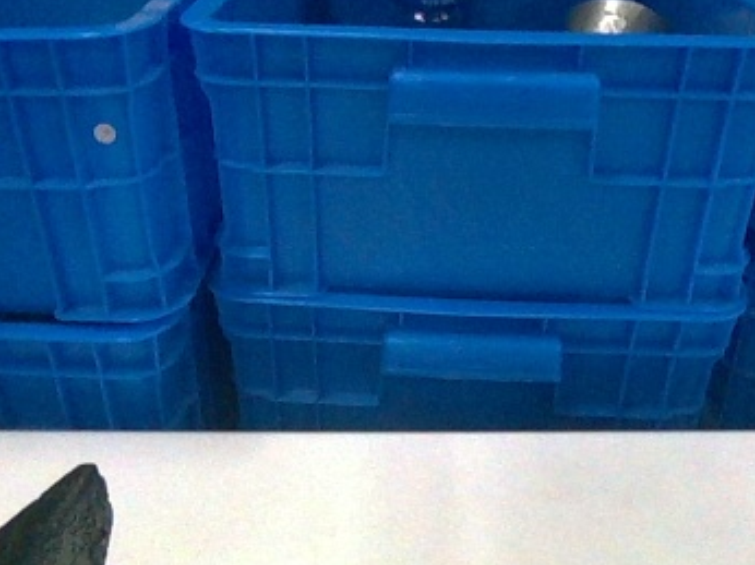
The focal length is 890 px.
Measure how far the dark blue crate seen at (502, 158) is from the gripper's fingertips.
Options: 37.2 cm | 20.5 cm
37.2 cm
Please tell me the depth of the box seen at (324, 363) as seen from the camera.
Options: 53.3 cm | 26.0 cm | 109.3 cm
53.3 cm
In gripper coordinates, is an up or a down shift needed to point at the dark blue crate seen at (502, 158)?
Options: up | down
down
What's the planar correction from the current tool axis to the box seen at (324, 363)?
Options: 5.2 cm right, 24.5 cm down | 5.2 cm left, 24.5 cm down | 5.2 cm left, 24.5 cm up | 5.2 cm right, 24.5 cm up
5.2 cm left, 24.5 cm down
